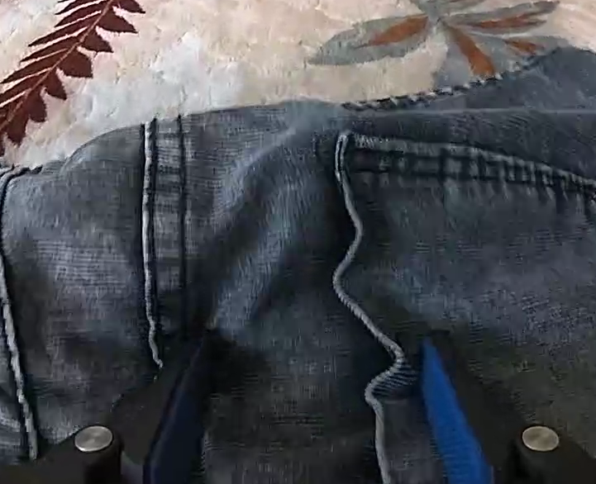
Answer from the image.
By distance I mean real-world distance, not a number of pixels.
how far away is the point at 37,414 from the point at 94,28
Close to 21.2 cm.
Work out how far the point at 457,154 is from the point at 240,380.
Around 7.7 cm, point to point.
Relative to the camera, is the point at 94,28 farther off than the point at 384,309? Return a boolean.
true
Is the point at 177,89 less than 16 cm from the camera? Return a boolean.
false
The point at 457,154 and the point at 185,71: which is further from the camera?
The point at 185,71 sits farther back.
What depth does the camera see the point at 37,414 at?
9.0 cm.
